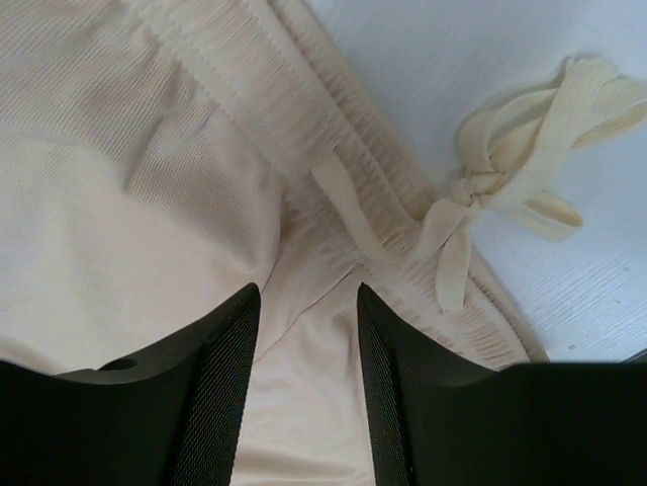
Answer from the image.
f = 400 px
- d(pixel column 619, row 345, pixel column 461, row 345) (inches): 4.3
- pixel column 619, row 345 camera range (inches): 10.0
- depth to pixel column 53, row 317 (inches): 7.8
- depth at pixel column 189, row 37 (inches): 5.1
- Distance (pixel column 53, row 317, pixel column 356, row 243) (inches): 6.2
- distance from camera to pixel column 467, row 271 (inches): 7.9
